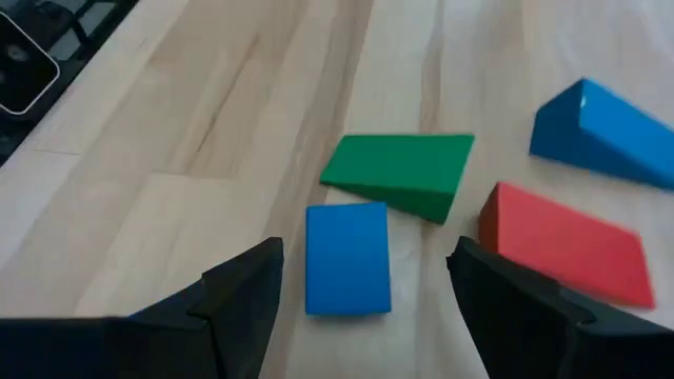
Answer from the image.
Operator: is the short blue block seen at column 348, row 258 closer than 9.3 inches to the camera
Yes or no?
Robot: yes
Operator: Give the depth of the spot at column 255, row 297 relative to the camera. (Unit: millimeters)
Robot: Estimated at 78 millimeters.
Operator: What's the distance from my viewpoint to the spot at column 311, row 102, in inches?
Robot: Roughly 7.5 inches.
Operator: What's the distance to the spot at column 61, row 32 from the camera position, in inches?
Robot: Looks like 8.6 inches.
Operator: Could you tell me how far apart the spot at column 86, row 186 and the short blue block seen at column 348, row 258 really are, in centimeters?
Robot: approx 14.6 centimeters
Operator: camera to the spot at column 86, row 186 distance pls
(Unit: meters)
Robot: The camera is 0.175 meters from the spot at column 86, row 186.
